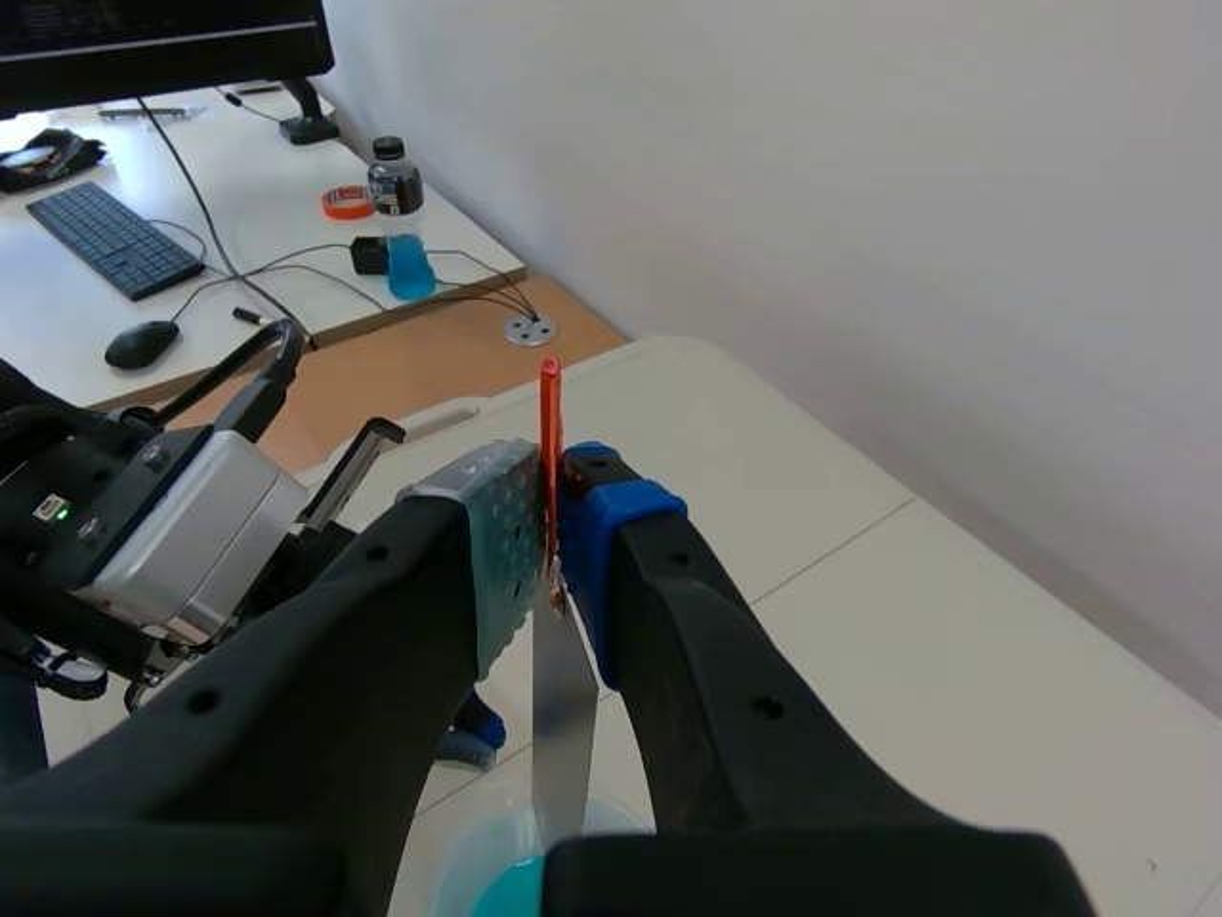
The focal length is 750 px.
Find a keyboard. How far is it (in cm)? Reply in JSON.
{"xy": [138, 258], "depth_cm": 111.9}
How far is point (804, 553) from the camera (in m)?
0.514
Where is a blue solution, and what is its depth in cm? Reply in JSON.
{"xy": [413, 281], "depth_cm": 109.6}
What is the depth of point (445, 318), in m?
1.081
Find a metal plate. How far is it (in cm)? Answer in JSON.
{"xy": [524, 333], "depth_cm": 105.8}
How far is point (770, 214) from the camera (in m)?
0.755
